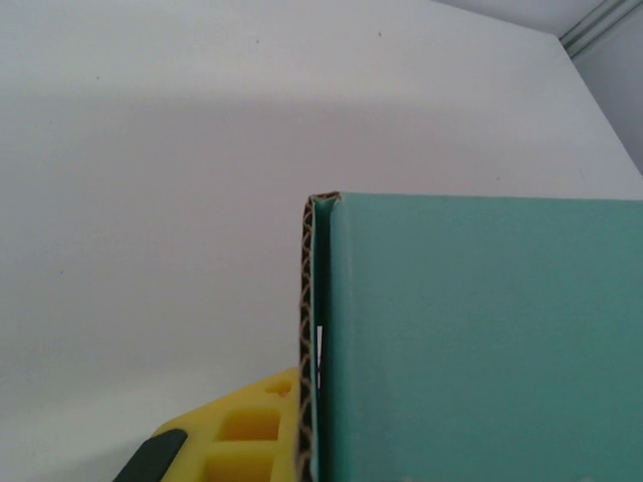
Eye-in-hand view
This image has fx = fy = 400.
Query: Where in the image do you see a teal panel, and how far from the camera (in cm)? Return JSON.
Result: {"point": [482, 342], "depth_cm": 6.2}
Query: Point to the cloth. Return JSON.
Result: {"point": null}
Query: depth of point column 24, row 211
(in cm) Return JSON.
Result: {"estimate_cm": 17.1}
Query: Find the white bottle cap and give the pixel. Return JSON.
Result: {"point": null}
